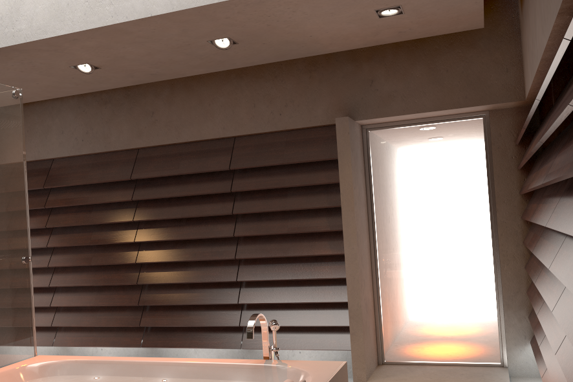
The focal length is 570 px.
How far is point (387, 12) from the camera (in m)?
3.546
